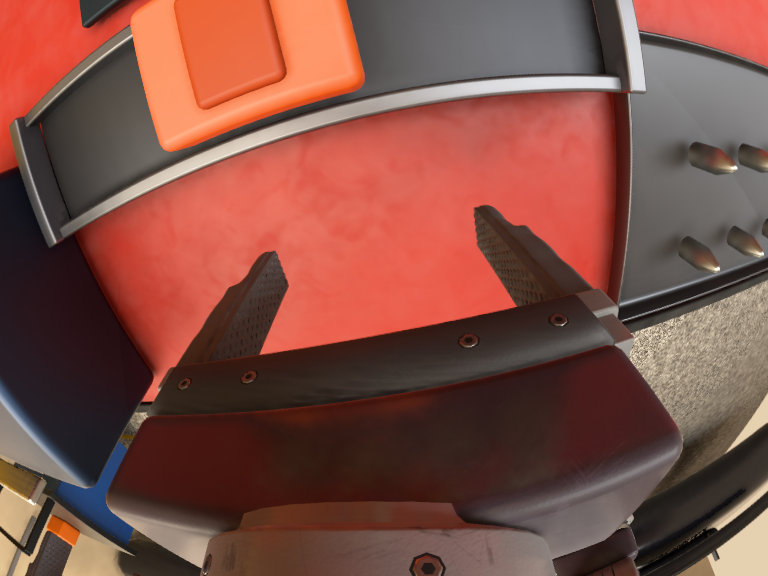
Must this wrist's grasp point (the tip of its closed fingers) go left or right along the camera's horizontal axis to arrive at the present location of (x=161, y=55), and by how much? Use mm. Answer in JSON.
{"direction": "left", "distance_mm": 113}

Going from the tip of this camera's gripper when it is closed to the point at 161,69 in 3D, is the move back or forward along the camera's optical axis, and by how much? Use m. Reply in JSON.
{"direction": "back", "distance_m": 0.059}

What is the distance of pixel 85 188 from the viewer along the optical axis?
0.209 meters

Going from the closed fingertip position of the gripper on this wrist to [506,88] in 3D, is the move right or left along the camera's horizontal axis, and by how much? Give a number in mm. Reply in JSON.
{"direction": "right", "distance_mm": 79}

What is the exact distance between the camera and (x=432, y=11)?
0.165 metres

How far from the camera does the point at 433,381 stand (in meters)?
0.061

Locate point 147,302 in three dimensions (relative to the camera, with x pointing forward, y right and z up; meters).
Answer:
(0.299, -0.251, -0.015)

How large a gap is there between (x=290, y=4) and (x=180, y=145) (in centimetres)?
9.4

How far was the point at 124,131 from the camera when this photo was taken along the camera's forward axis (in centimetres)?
19.1

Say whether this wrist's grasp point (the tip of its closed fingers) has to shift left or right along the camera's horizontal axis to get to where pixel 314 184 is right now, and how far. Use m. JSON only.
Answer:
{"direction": "left", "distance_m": 0.049}

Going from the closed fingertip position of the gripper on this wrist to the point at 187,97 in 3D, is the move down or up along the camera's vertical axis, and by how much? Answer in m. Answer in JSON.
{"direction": "up", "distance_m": 0.076}

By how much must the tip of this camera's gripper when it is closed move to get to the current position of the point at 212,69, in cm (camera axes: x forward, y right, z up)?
(-5.9, -7.9, 8.3)

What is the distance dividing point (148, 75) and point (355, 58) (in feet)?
0.374

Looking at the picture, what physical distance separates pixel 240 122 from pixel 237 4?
0.063 meters

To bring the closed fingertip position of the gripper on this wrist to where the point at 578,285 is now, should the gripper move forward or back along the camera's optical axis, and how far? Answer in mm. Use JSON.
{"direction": "back", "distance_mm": 92}

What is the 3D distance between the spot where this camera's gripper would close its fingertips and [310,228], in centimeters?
10.3

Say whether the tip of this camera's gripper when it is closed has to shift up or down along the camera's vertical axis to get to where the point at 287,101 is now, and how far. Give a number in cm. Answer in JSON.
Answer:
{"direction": "up", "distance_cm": 6.9}

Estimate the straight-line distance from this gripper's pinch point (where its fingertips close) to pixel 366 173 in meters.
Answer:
0.089

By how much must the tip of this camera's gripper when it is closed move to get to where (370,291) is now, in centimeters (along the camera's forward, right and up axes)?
(11.3, -0.8, -2.5)

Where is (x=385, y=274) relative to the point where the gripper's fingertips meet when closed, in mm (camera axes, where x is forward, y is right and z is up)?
(105, 5, -11)
